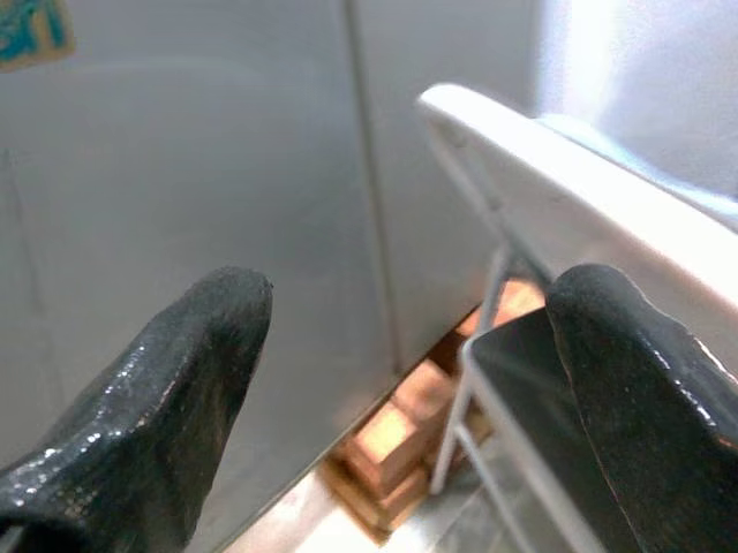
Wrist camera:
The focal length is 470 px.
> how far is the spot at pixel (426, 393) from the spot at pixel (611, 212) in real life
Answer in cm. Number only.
62.8
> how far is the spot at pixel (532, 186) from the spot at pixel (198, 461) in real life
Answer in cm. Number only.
25.0
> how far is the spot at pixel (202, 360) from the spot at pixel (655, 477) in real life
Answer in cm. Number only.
6.8
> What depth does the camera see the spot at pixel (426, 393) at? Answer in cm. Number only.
78.7
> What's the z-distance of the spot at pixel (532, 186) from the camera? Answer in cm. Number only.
27.4
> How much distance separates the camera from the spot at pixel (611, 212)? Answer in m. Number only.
0.203
